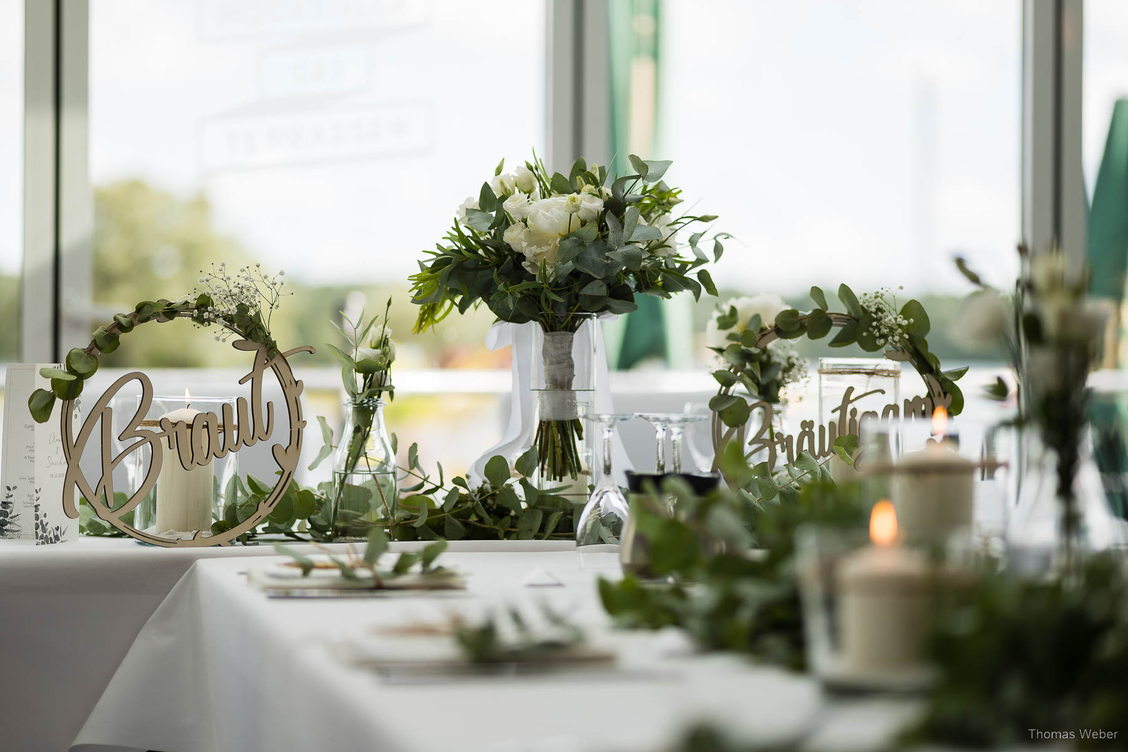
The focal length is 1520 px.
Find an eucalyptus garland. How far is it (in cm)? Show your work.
Location: (201, 307)
Edge pixels: (27, 402), (282, 280)
Apparent size = √((282 − 27)² + (402 − 280)²) = 283 px
Actual size ≈ 32.4 cm
Distance from the camera = focal length × actual size ÷ apparent size = 1520 × 32.4 ÷ 283 = 174.0 cm
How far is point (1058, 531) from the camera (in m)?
1.182
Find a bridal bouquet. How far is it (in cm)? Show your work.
Location: (564, 267)
Edge pixels: (415, 331), (668, 186)
Apparent size = √((668 − 415)² + (331 − 186)²) = 292 px
Actual size ≈ 34.3 cm
Distance from the camera = focal length × actual size ÷ apparent size = 1520 × 34.3 ÷ 292 = 178.5 cm
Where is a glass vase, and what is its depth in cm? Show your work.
Location: (565, 402)
Edge pixels: (561, 492), (568, 314)
Apparent size = √((568 − 561)² + (492 − 314)²) = 178 px
Actual size ≈ 21.0 cm
Distance from the camera = focal length × actual size ÷ apparent size = 1520 × 21.0 ÷ 178 = 179.3 cm
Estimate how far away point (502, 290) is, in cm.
178.4
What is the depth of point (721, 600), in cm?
114.6
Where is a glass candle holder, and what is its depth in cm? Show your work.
Location: (864, 610)
Edge pixels: (830, 527), (897, 690)
Apparent size = √((897 − 830)² + (690 − 527)²) = 176 px
Actual size ≈ 12.3 cm
Distance from the camera = focal length × actual size ÷ apparent size = 1520 × 12.3 ÷ 176 = 106.2 cm
